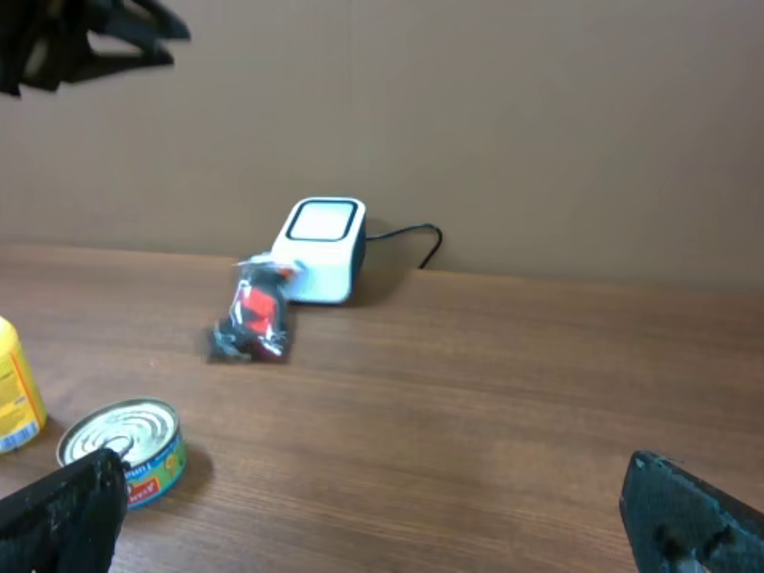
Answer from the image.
How far the fingers are from the tin can near column 132, row 427 in mm? Roughly is fine. Answer: 304
Is the wrench packet near column 249, row 336 less than 860 mm from where the fingers end? Answer: yes
